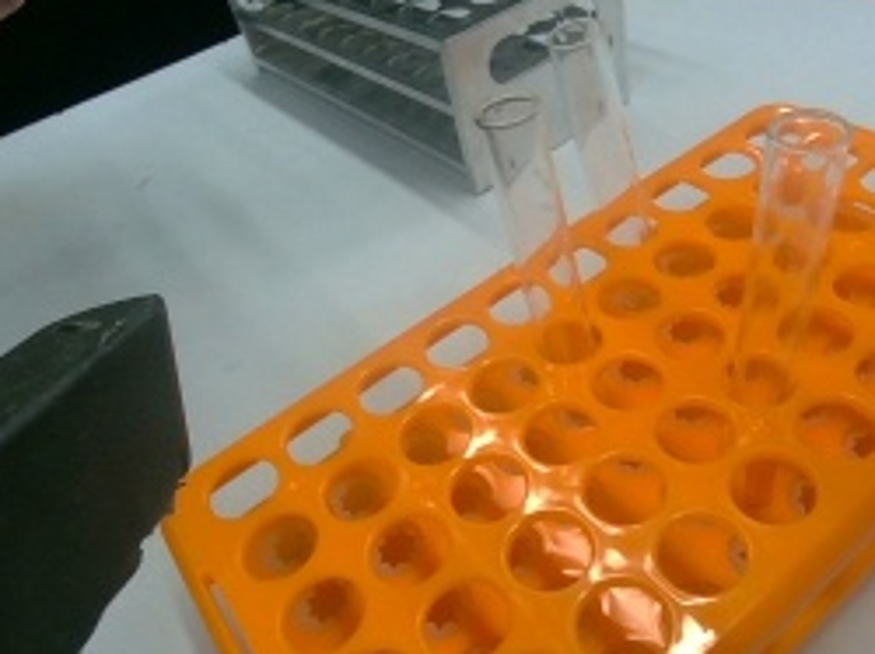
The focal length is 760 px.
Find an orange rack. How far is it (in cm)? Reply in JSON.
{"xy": [512, 550], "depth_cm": 16.6}
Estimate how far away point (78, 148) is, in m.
0.47
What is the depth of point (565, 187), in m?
0.35
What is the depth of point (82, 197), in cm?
41.9
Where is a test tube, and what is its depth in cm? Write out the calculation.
Position in the image: (512, 120)
Edges: (509, 236), (563, 223)
Size in pixels = sqrt((563 - 509)^2 + (236 - 223)^2) = 56 px
Actual size: about 1.3 cm
Distance from the camera = focal length * actual size / size in pixels = 760 * 1.3 / 56 = 17.6 cm
